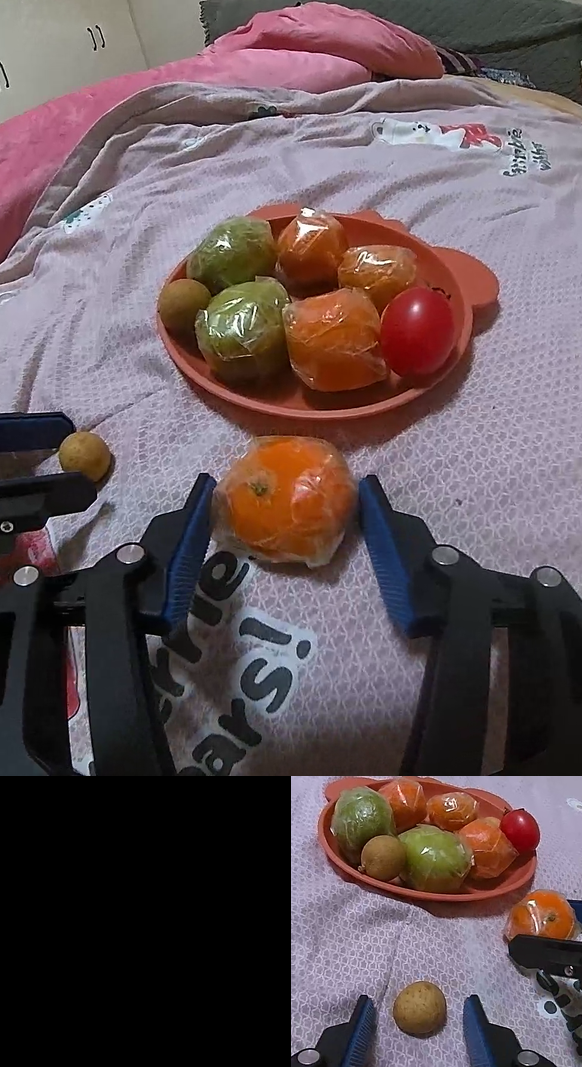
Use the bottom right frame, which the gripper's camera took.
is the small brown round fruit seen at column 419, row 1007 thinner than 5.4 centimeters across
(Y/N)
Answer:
Y
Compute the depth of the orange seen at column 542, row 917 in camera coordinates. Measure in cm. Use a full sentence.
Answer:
The distance between the lens and the orange seen at column 542, row 917 is 14.7 centimeters.
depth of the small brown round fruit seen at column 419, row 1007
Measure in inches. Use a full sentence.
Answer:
The small brown round fruit seen at column 419, row 1007 sits 4.8 inches from the camera.
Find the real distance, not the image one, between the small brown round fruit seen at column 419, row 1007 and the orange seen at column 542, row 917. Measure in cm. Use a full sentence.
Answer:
Going straight from the small brown round fruit seen at column 419, row 1007 to the orange seen at column 542, row 917 covers 8.4 centimeters.
